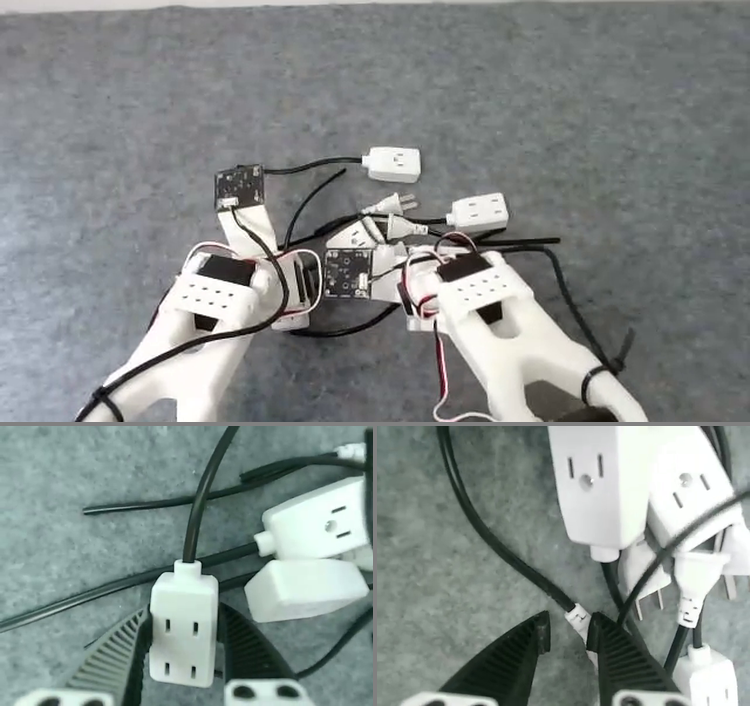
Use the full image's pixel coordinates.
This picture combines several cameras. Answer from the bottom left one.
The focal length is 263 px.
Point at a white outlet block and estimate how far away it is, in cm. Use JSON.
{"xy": [183, 638], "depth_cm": 11.0}
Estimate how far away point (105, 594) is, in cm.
12.0
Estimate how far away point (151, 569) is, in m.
0.120
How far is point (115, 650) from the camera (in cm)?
9.2
